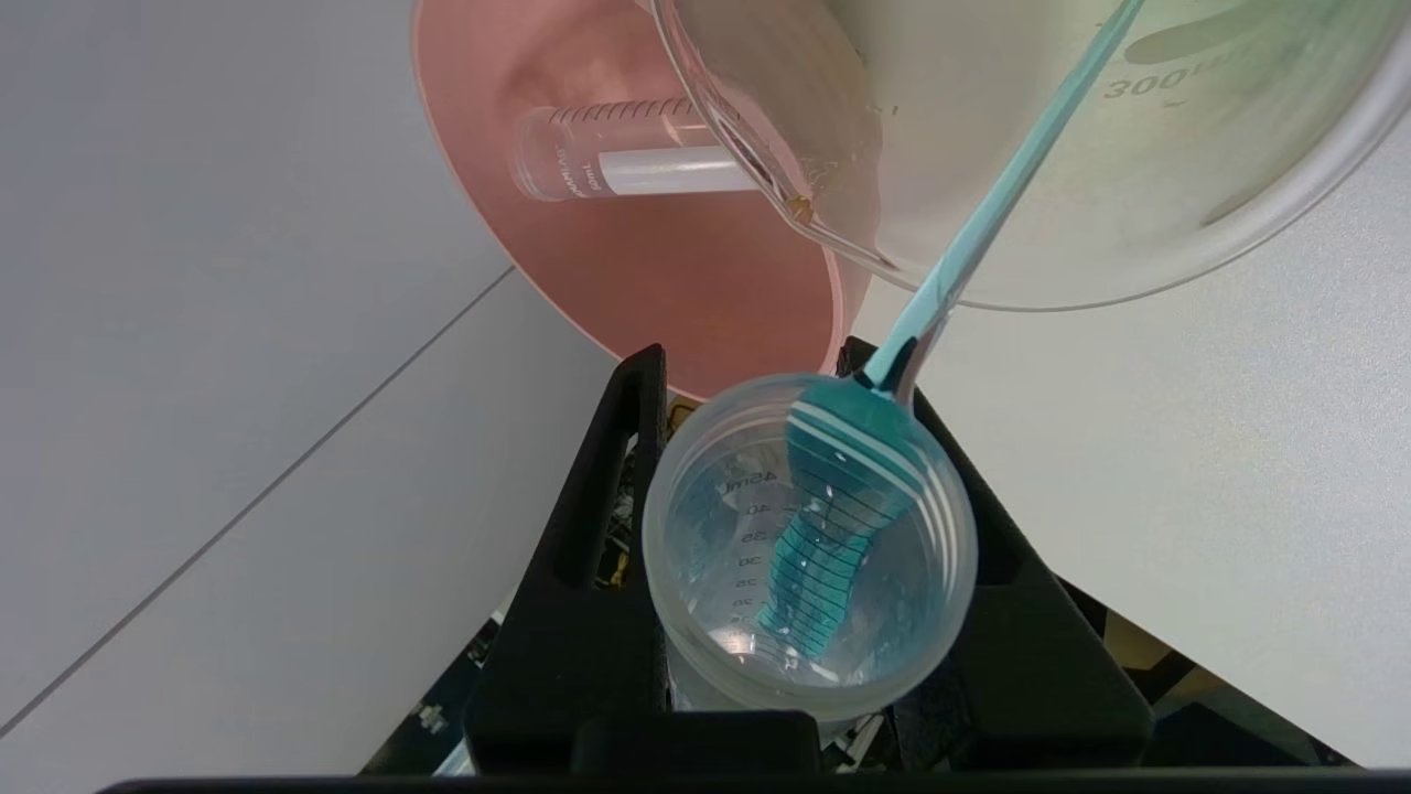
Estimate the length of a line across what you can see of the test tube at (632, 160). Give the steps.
Actual size ≈ 2.8 cm
Endpoints: (629, 101), (634, 194)
Apparent size = sqrt((634 - 629)^2 + (194 - 101)^2) = 93 px
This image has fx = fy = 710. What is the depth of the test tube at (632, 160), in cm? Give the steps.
Distance from the camera = focal length * actual size / apparent size = 710 * 2.8 / 93 = 21.4 cm
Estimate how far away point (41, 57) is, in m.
0.189
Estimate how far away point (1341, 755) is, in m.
0.315
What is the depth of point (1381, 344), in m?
0.180
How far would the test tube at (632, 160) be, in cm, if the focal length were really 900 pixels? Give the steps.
Distance from the camera = focal length * actual size / apparent size = 900 * 2.8 / 93 = 27.1 cm
